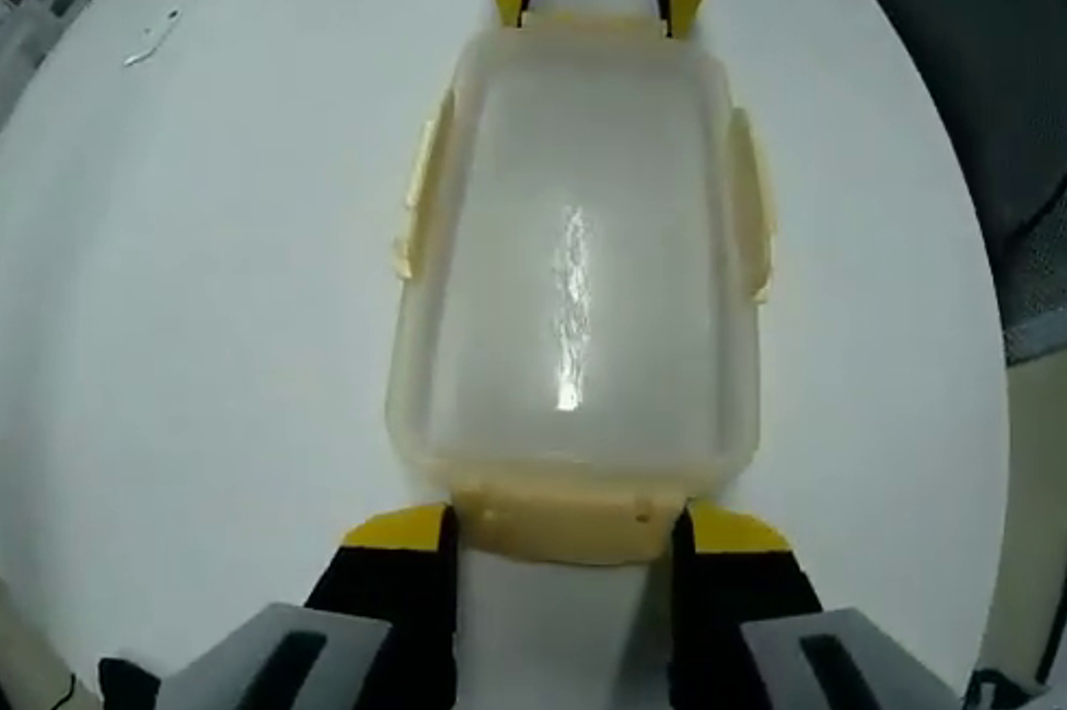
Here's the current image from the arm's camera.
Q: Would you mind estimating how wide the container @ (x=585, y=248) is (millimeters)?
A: Around 116 millimeters.
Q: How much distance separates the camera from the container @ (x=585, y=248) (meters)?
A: Around 0.15 meters.
